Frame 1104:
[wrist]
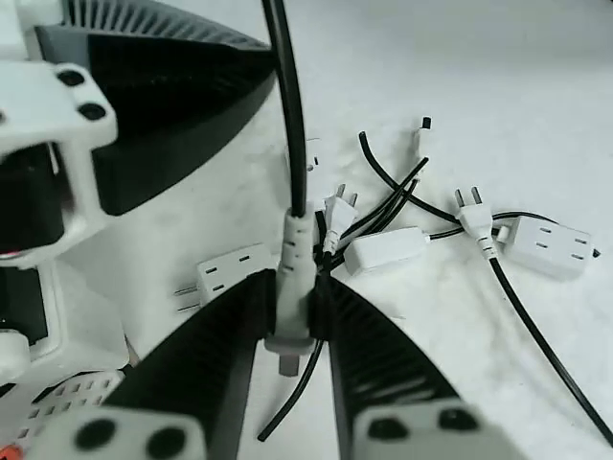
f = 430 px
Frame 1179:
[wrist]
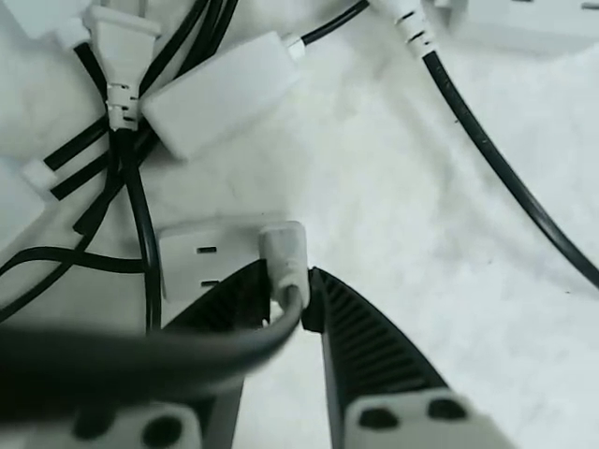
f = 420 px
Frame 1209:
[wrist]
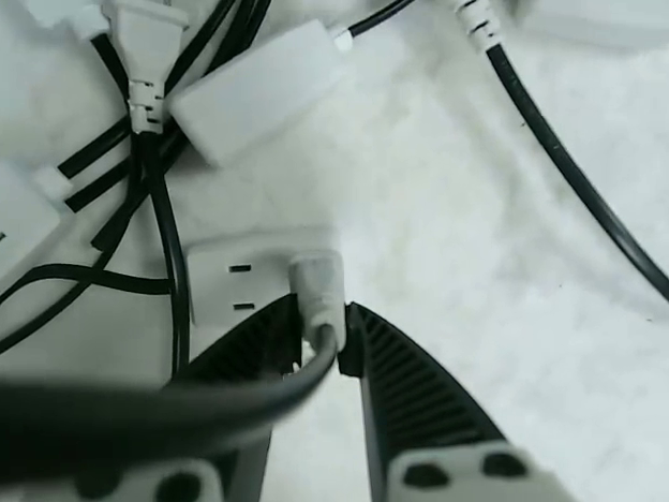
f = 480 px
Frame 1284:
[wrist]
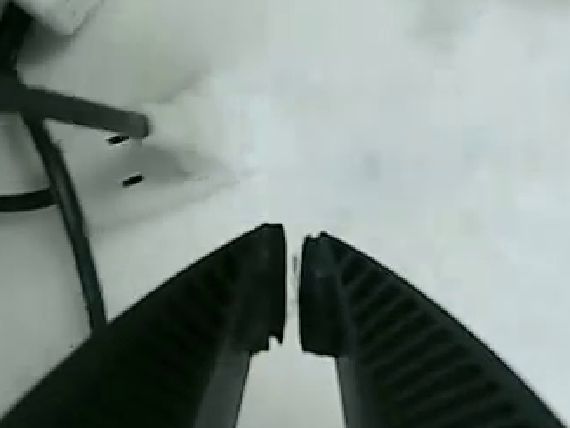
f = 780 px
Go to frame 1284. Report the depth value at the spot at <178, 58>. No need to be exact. 9in
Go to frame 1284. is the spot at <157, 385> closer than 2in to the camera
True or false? false
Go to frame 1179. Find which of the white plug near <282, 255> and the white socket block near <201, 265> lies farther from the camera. the white socket block
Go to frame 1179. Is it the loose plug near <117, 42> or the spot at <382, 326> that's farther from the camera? the loose plug near <117, 42>
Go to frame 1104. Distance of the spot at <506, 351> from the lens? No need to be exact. 11in
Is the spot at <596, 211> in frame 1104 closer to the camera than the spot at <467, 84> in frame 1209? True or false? false
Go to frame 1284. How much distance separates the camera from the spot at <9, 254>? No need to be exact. 9in
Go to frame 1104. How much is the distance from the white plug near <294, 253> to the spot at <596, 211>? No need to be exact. 11in
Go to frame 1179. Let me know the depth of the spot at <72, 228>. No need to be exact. 6in
